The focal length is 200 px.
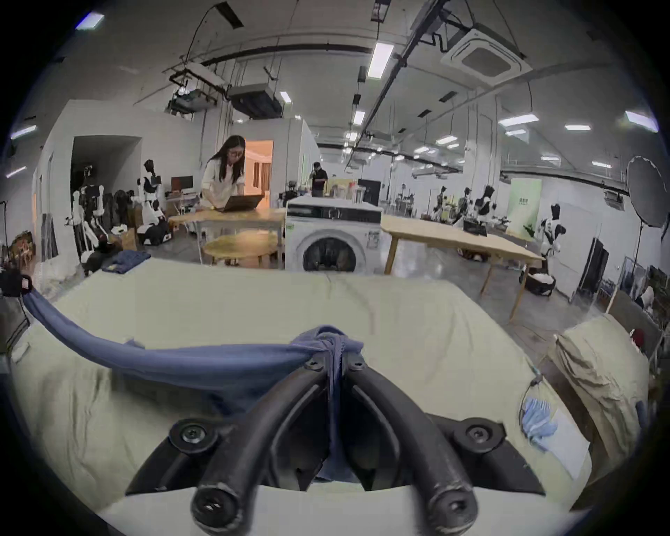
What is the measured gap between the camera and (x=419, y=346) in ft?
1.564

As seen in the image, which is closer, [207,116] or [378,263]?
[378,263]

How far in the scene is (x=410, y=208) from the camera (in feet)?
23.468

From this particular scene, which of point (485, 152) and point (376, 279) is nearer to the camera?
point (376, 279)

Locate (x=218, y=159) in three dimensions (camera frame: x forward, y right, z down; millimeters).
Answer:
(1420, -1050, -980)

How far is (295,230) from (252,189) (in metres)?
6.203

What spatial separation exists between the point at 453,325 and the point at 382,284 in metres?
0.332

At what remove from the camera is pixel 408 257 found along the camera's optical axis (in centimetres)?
327.4

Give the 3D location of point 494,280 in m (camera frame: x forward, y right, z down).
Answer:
(2.565, 2.627, 0.207)

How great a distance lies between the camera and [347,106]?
6480 millimetres

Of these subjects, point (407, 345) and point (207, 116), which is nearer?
point (407, 345)

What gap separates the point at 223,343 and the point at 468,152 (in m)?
7.341

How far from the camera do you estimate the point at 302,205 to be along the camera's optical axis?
112.4 cm

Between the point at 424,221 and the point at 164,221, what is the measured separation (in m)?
4.008

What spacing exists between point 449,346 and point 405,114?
10088mm

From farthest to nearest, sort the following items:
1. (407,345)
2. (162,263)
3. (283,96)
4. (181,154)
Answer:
(283,96), (181,154), (162,263), (407,345)

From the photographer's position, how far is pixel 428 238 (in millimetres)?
1141

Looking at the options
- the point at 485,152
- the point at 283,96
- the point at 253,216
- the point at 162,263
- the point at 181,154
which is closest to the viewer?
the point at 162,263

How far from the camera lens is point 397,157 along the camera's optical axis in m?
6.914

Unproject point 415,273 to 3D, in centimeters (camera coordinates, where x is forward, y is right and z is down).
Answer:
(263.9, 113.5, 7.0)

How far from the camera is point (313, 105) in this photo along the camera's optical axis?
652.3cm

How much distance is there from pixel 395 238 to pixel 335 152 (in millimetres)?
7512

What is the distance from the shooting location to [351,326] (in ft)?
1.793
